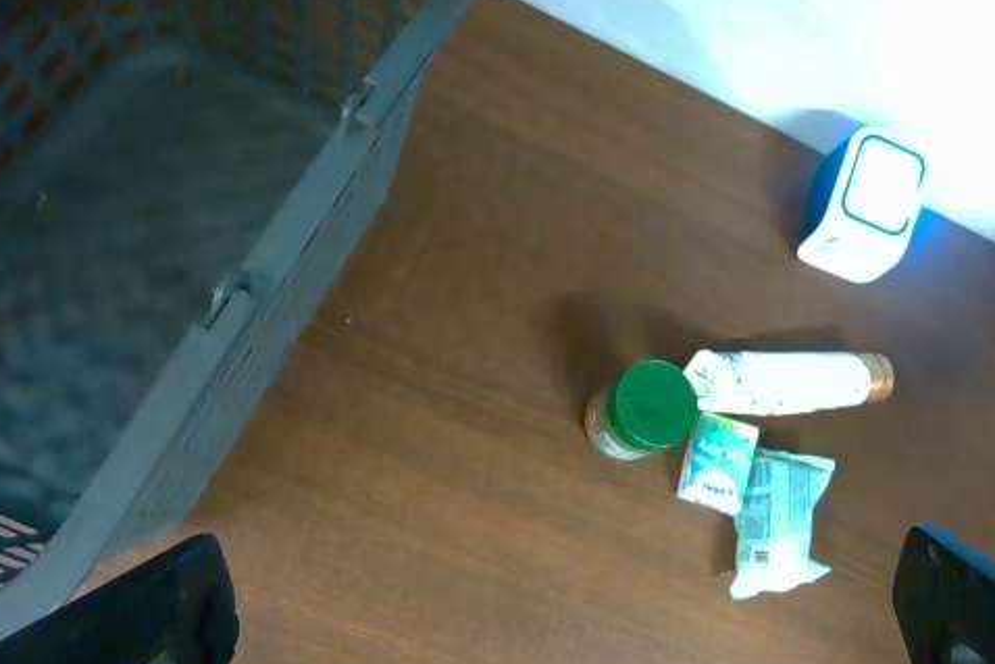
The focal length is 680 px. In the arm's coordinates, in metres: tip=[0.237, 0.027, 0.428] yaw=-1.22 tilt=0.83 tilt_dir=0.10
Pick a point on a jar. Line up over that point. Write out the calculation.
Jar: pixel (642, 413)
Spot straight below the gripper: (406, 567)
Offset right in the picture ≈ 0.156 m
Offset up in the picture ≈ 0.110 m
Picture right, in the arm's axes = (cos(yaw), sin(yaw)) = (cos(-1.22), sin(-1.22)) = (0.344, -0.939)
Picture up, in the arm's axes = (-sin(yaw), cos(yaw)) = (0.939, 0.344)
Move = offset right · picture right + offset up · picture up = 0.156 · (0.344, -0.939) + 0.110 · (0.939, 0.344) = (0.157, -0.109) m
Goal = tip + move = (0.237, 0.027) + (0.157, -0.109) = (0.394, -0.082) m
Length of the move = √(0.157² + (-0.109)²) = 0.191 m
Lined up before the move (within 0.02 m)? 0.191 ≥ 0.02, so no
